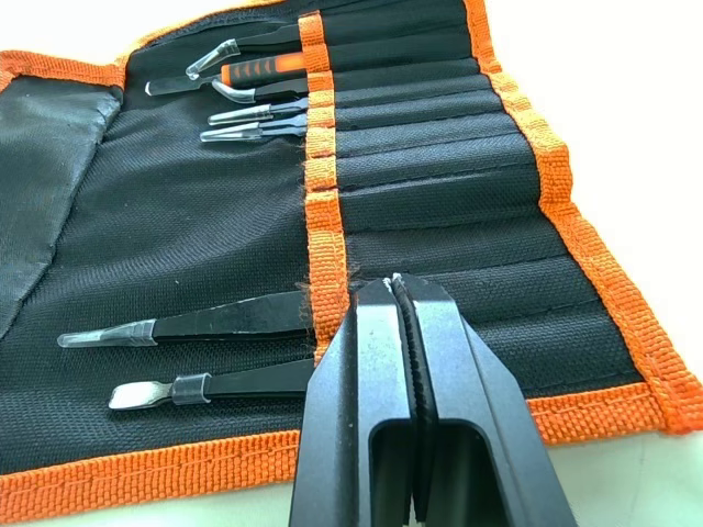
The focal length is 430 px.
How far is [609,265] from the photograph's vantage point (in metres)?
0.11

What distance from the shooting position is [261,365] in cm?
10.6

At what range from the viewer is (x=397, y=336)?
0.230ft

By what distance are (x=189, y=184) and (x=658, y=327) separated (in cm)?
14.4

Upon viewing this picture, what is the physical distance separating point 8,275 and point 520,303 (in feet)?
0.48

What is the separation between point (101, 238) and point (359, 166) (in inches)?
3.43

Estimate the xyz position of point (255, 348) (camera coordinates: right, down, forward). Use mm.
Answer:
(-24, 22, 108)

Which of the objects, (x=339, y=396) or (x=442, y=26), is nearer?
(x=339, y=396)

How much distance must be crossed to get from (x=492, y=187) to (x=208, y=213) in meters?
0.09

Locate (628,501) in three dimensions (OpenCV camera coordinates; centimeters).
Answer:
(5.4, 4.7, 8.2)

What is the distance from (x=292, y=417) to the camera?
9.5 centimetres

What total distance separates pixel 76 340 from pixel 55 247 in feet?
0.14

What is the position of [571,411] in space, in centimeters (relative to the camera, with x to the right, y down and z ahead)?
(4.5, 3.1, 8.7)

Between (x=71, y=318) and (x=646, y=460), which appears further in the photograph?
(x=71, y=318)

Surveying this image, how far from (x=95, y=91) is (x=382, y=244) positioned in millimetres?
154

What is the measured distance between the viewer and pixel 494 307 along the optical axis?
10.6cm

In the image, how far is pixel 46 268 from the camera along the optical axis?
13.2 cm

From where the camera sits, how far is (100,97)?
18.3 cm

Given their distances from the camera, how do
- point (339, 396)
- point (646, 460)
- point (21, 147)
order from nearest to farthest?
point (339, 396) → point (646, 460) → point (21, 147)

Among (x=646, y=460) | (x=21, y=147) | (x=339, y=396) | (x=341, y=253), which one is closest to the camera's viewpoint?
(x=339, y=396)

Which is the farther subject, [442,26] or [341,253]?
[442,26]

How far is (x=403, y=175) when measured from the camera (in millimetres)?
125

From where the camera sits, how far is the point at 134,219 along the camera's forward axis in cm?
14.3
